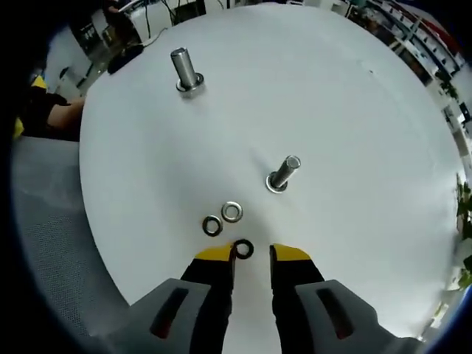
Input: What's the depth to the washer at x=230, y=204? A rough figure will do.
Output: 14 centimetres
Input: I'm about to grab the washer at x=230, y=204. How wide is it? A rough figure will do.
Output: 2 centimetres
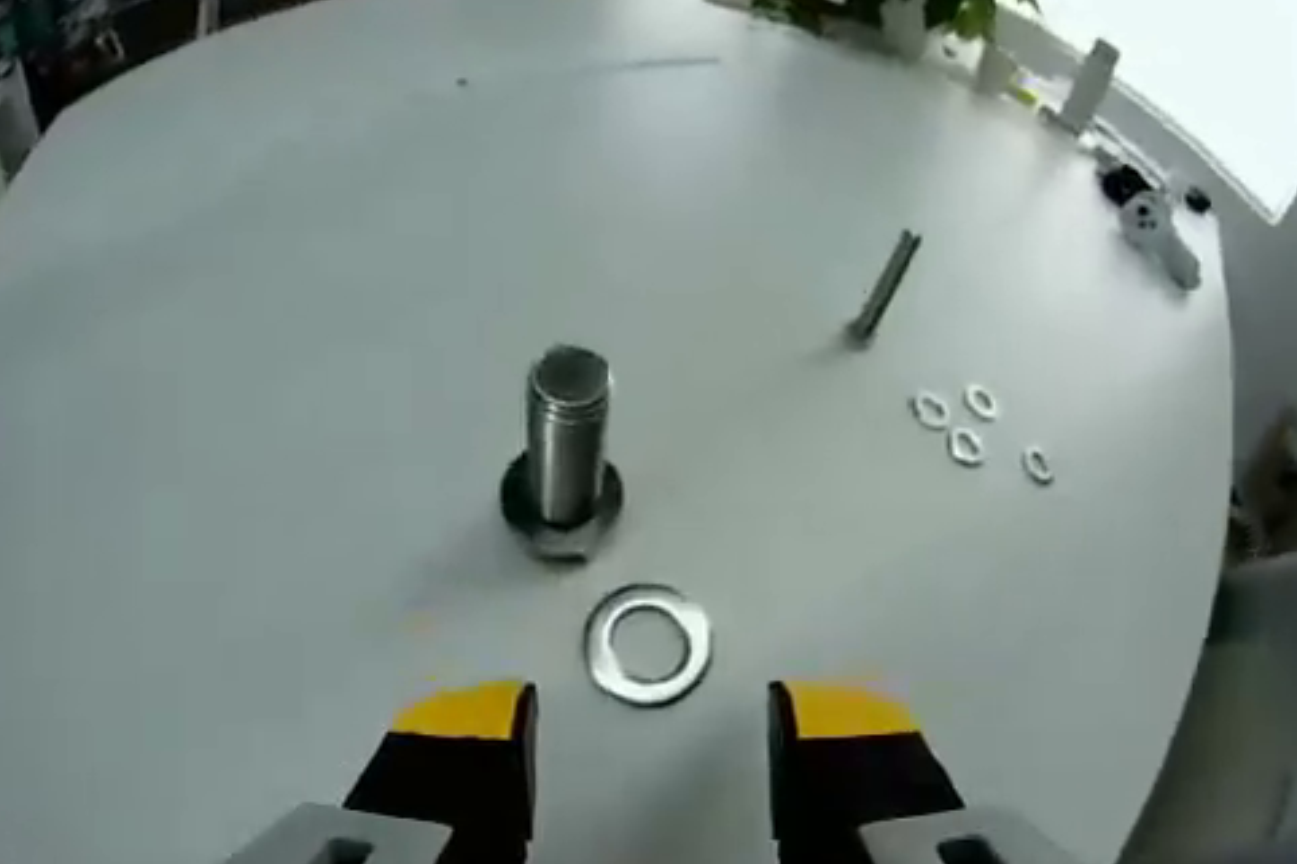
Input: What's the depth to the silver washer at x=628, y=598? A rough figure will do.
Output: 16 centimetres
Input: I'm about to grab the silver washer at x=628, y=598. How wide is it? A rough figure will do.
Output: 3 centimetres
